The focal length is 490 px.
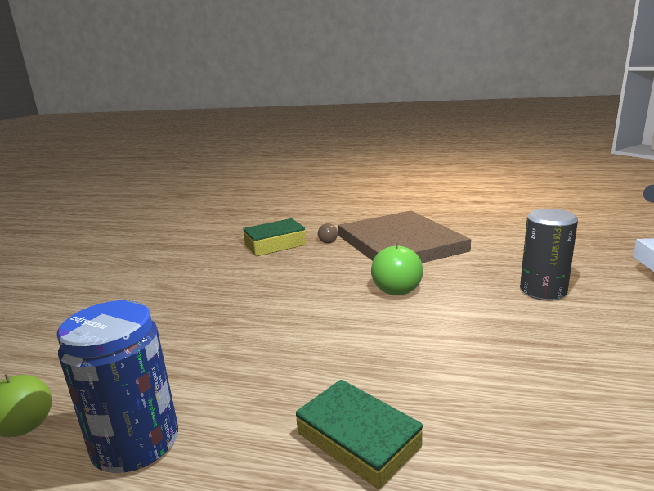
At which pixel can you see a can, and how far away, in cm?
[548, 254], 67.9 cm

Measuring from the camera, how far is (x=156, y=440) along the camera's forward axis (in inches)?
17.87

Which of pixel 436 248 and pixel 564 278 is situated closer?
pixel 564 278

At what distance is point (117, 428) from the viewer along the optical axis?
429 millimetres

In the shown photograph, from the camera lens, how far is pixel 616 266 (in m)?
0.800

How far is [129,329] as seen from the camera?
1.367 feet

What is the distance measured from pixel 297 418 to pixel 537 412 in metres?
0.245

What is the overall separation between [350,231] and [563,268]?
15.56 inches

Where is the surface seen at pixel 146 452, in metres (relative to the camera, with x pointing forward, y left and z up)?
(0.449, 0.167, -0.192)

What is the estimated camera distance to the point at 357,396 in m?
0.493

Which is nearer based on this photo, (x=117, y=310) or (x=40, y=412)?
(x=117, y=310)

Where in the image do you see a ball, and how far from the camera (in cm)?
(327, 233), 94.2 cm

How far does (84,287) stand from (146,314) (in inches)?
18.62

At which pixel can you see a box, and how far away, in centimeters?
[406, 234], 91.9 centimeters

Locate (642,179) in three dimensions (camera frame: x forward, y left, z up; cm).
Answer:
(126.3, -82.2, 17.1)

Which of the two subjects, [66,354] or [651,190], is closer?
[66,354]

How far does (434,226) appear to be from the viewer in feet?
3.124

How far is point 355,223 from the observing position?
0.992 meters

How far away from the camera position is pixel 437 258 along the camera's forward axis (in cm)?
86.3

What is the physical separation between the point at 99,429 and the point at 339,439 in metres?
0.213

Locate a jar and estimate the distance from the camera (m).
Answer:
(118, 385), 0.416 m
